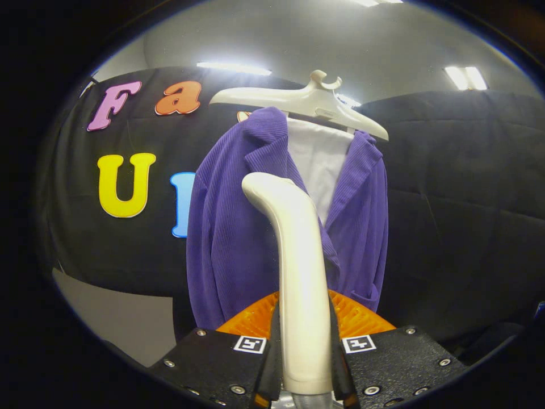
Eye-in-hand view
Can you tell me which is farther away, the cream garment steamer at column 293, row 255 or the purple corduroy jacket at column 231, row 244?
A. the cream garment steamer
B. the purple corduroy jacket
B
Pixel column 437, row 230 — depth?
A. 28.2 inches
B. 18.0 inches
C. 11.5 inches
B
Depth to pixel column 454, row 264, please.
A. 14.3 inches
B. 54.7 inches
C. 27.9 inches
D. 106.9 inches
A
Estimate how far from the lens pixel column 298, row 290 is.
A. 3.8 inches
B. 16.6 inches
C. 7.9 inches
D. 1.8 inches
A
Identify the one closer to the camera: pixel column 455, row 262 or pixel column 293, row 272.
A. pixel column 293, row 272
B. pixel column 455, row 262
A
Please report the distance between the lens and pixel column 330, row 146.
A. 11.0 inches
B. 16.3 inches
A
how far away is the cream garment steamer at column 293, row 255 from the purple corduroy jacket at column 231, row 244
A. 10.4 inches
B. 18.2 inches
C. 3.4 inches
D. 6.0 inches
D
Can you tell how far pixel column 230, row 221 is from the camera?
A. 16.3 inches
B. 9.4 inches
B
